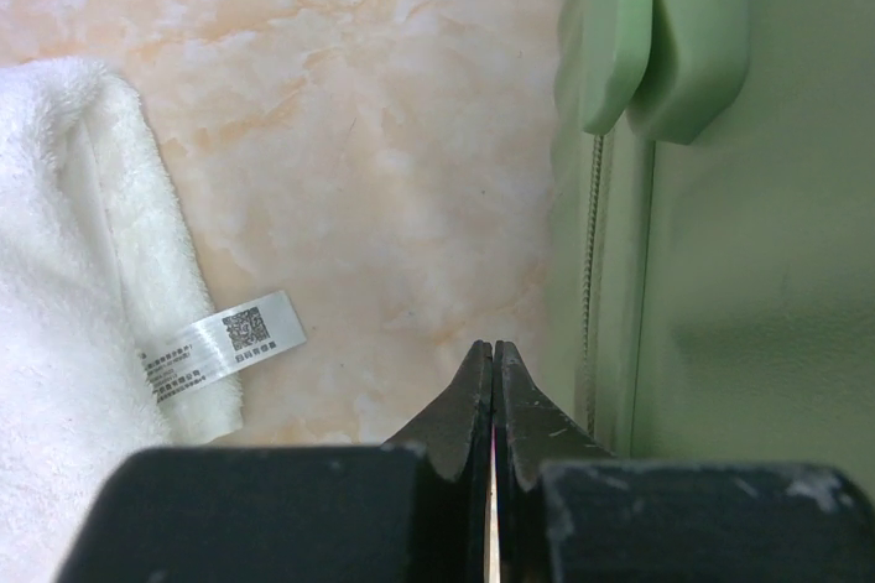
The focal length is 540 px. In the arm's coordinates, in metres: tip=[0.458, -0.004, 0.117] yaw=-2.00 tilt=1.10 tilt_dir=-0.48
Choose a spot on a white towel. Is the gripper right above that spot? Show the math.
White towel: at (82, 285)
Where the gripper would land: (474, 375)
Offset right in the image ≈ -0.143 m
Offset up in the image ≈ 0.027 m
Image right, in the arm's axes = (cos(yaw), sin(yaw)) = (cos(-2.00), sin(-2.00)) = (-0.416, -0.909)
Image up, in the arm's axes = (-sin(yaw), cos(yaw)) = (0.909, -0.416)
Move = offset right × image right + offset up × image up = -0.143 × (-0.416, -0.909) + 0.027 × (0.909, -0.416) = (0.084, 0.119) m
Target = tip + move = (0.458, -0.004) + (0.084, 0.119) = (0.542, 0.115) m
Distance to move = √(0.084² + 0.119²) = 0.146 m
Lined up (within 0.02 m)? 0.146 ≥ 0.02, so no
